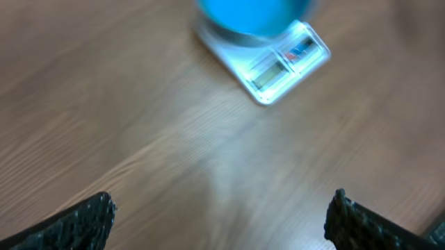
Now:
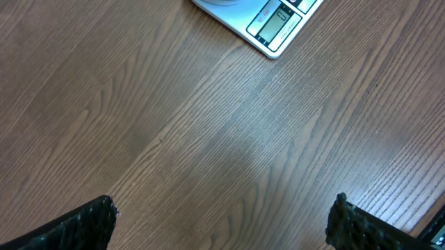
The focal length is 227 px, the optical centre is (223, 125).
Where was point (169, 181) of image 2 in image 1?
[137, 202]
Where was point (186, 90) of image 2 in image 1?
[176, 115]
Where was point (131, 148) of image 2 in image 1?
[106, 160]
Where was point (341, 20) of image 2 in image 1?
[325, 86]
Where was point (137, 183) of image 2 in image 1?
hidden
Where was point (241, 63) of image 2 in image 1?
[233, 102]
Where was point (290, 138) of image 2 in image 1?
[264, 182]
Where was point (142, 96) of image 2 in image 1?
[131, 110]
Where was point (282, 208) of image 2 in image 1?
out of view
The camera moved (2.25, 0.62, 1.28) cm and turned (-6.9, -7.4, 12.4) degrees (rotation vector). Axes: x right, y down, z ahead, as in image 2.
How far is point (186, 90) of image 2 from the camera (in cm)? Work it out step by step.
In image 1: (176, 115)
Lens distortion: small
With the camera's turn undone = (176, 115) rotated by (6.9, 7.4, -12.4) degrees = (201, 95)
Disparity in x = 201 − 186 = 15 px
Pixels from centre = 201 − 223 = -22 px
Depth = (focal length × move right − pixels from centre × move ahead) ÷ disparity = (227 × 2.25 − (-22) × 1.28) ÷ 15 = (510.75 − (-28.16)) ÷ 15 = 538.91 ÷ 15 = 35.9 cm
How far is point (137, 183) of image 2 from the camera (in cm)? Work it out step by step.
In image 1: hidden, so can't triangulate
Depth by eye ≈ 34.7 cm
